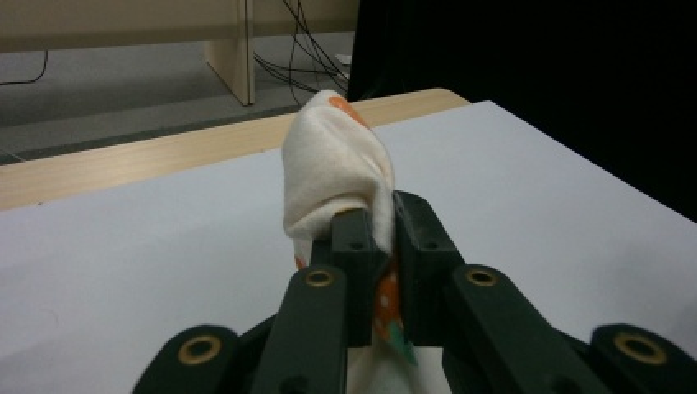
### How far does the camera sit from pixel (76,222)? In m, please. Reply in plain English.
Looking through the camera, pixel (76,222) is about 0.296 metres away.

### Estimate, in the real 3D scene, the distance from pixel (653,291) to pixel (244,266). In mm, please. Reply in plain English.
The vector from pixel (653,291) to pixel (244,266) has a length of 383 millimetres.

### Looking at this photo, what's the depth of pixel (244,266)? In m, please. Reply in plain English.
The depth of pixel (244,266) is 0.289 metres.

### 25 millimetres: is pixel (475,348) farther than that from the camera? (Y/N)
Y

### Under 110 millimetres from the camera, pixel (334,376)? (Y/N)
Y

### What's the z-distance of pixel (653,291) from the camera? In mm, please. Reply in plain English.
The camera is separated from pixel (653,291) by 340 millimetres.

